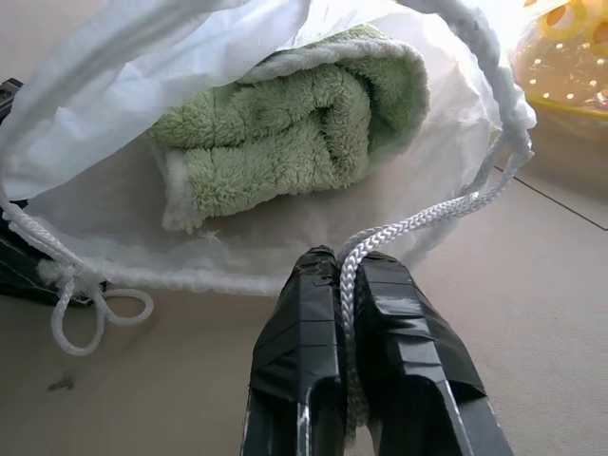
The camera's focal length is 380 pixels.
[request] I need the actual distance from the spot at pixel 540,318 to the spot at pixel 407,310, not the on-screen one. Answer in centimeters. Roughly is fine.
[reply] 12 centimeters
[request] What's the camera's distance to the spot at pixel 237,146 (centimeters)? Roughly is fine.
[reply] 15 centimeters
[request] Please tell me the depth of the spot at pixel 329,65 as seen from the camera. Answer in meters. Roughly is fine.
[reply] 0.14 meters
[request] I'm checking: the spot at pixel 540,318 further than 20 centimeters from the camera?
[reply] no
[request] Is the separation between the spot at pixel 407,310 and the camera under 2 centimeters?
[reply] no
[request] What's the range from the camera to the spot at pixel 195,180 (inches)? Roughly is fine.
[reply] 6 inches
